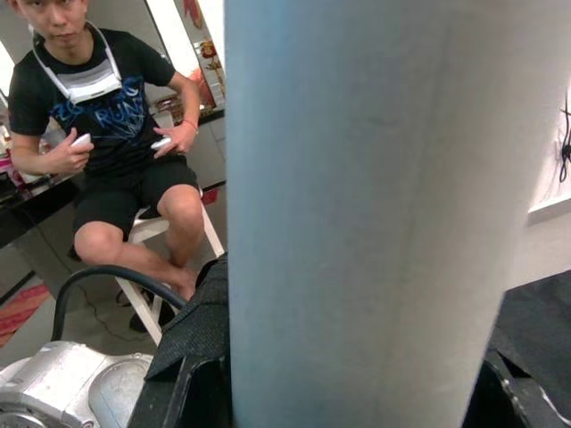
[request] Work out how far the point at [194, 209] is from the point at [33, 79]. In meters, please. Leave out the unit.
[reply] 0.636
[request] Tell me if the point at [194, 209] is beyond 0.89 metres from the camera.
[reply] Yes
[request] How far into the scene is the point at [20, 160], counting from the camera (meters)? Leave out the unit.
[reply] 1.165
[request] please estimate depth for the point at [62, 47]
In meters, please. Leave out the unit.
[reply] 1.049
